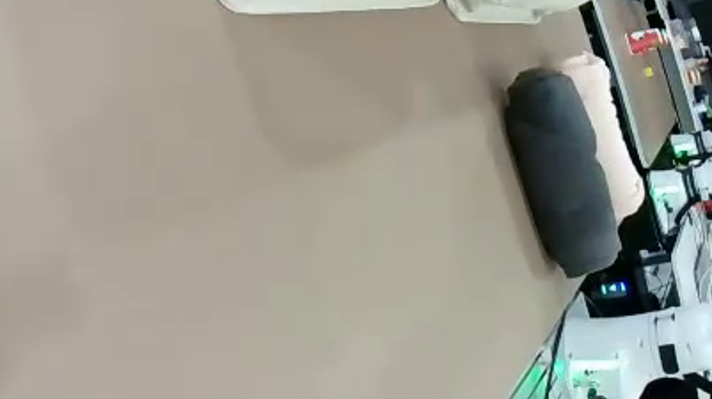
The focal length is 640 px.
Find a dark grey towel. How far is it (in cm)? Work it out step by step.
Pixel: (547, 119)
Edges: (532, 69), (590, 272)
Span in pixels = sqrt((590 - 532)^2 + (272 - 69)^2) = 211 px
True span ≈ 21.0 cm
Depth = focal length * true span / span in pixels = 640 * 21.0 / 211 = 63.7 cm
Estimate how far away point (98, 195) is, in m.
0.23
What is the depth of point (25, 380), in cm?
19.3
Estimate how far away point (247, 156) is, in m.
0.31
